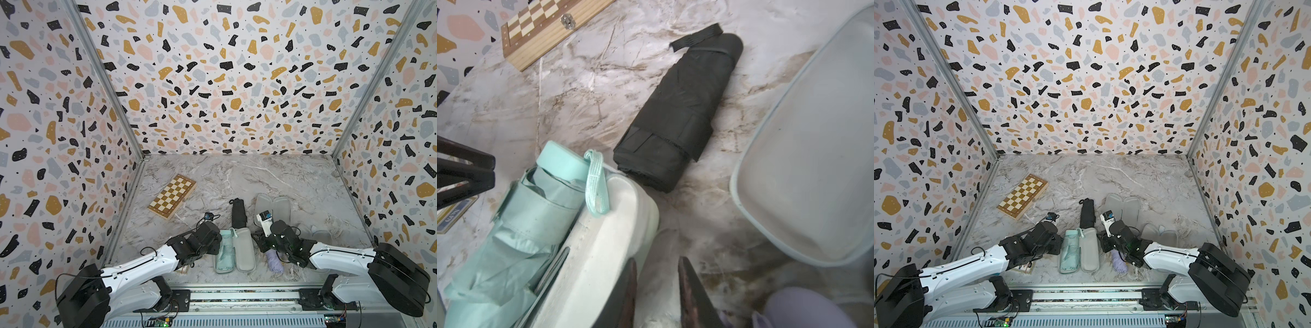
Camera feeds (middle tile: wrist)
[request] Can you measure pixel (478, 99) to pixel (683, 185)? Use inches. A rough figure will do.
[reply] approx. 17 inches
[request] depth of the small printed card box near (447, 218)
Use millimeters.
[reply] approx. 234 millimeters
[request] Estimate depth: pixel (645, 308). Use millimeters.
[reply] approx. 139 millimeters
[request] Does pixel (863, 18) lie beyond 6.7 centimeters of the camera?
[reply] yes
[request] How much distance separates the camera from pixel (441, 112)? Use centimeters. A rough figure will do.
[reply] approx. 38 centimeters
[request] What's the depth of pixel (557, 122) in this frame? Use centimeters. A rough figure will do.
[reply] approx. 25 centimeters
